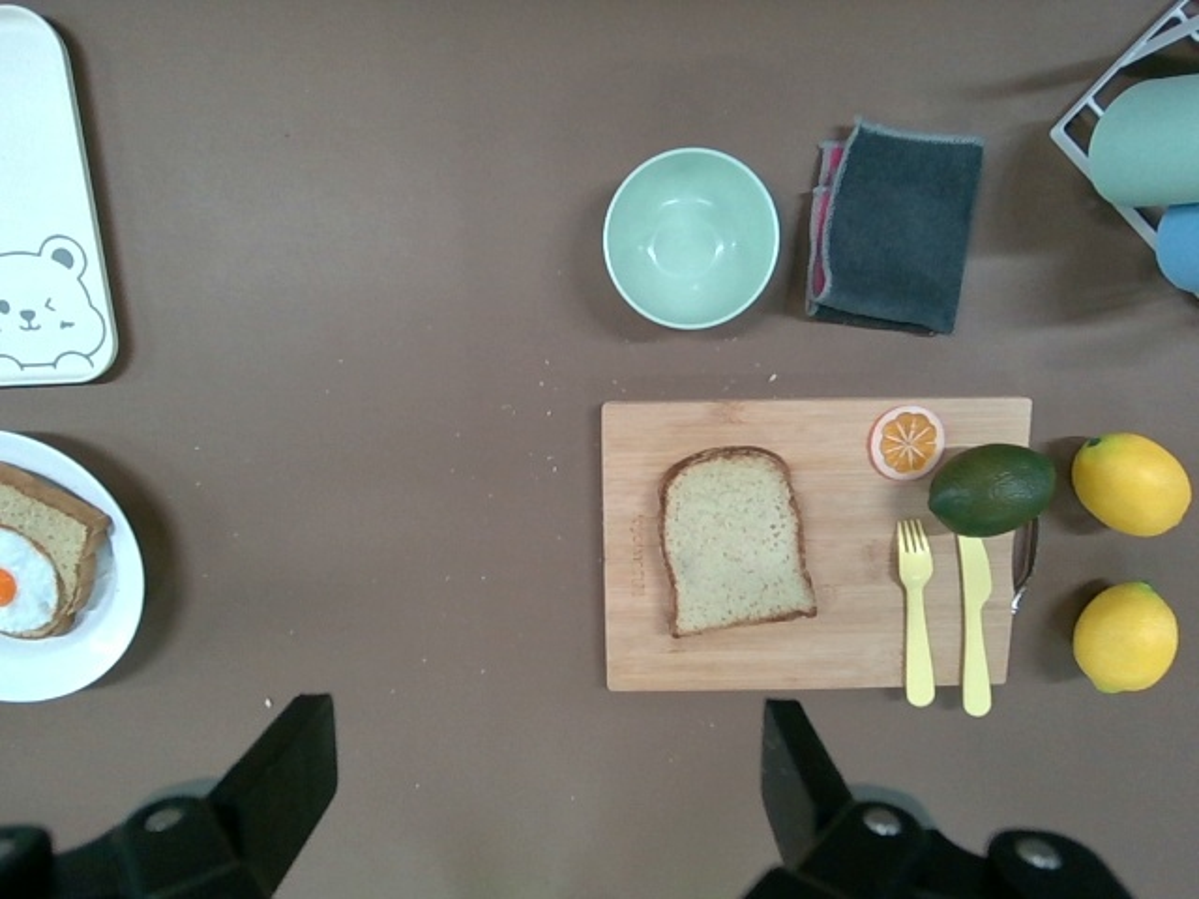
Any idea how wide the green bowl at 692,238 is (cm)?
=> 12.0 cm
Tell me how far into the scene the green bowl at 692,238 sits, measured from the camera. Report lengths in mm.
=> 531 mm
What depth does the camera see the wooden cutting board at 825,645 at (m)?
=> 0.587 m
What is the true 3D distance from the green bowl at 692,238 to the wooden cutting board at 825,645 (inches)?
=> 13.3 in
